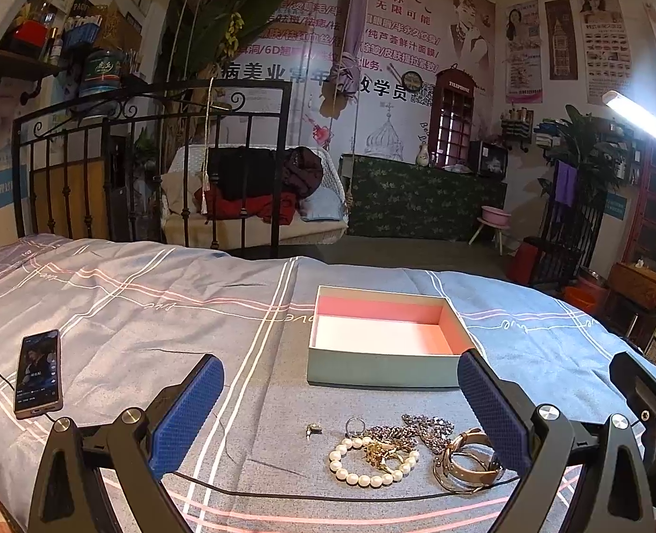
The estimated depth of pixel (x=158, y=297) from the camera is 45 centimetres.
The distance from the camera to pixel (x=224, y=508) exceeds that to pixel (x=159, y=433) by 9 centimetres.
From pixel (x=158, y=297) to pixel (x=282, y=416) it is 33 centimetres.
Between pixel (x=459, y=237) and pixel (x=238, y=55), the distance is 292 centimetres.
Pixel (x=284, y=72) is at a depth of 233 centimetres.
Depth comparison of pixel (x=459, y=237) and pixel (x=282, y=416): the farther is pixel (x=459, y=237).
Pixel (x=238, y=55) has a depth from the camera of 215 centimetres.
